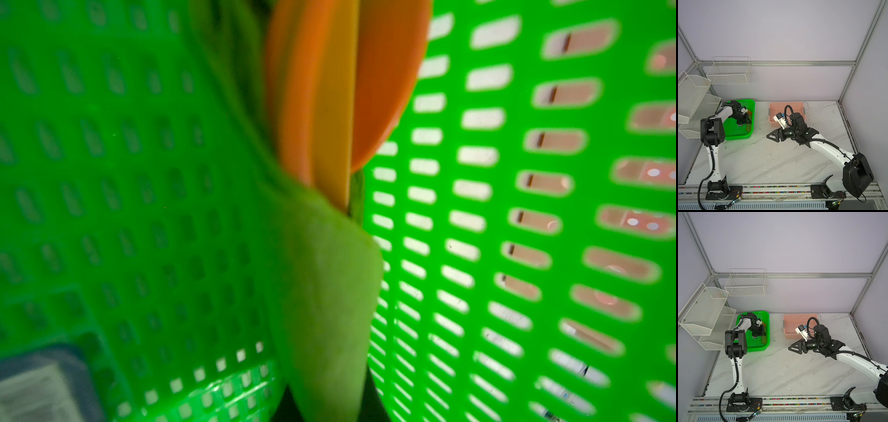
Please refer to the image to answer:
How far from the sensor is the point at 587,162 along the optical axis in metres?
0.057

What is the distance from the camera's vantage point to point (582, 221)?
60mm

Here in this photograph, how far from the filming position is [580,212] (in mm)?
60

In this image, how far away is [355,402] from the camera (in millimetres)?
60

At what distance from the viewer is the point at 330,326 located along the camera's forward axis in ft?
0.195

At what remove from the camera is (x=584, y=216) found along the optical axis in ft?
0.196
